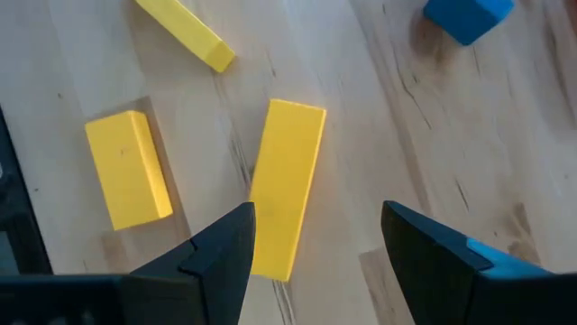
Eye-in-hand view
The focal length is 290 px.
<question>side-to-side offset of the blue block seen at <468, 15> from fingertips
Answer in m. A rough figure will do. Count right as positive.</question>
<answer>0.07</answer>
<question>side-to-side offset of the thin yellow bar seen at <182, 32> from fingertips
Answer in m. A rough figure will do. Use signs: + is right.</question>
<answer>-0.06</answer>
<question>side-to-side offset of the shorter yellow block seen at <129, 169> from fingertips
Answer in m. A rough figure will do. Use signs: + is right.</question>
<answer>-0.10</answer>
<question>From the wrist camera view, how far is the long yellow bar seen at <286, 186> from the fingertips in m? A rough figure will do.</question>
<answer>0.04</answer>
<question>Vertically, in the tool's frame, how far is it from the tool tip's line to the blue block seen at <468, 15> in m? A rough figure will do. Use signs: + is up.</question>
<answer>0.07</answer>
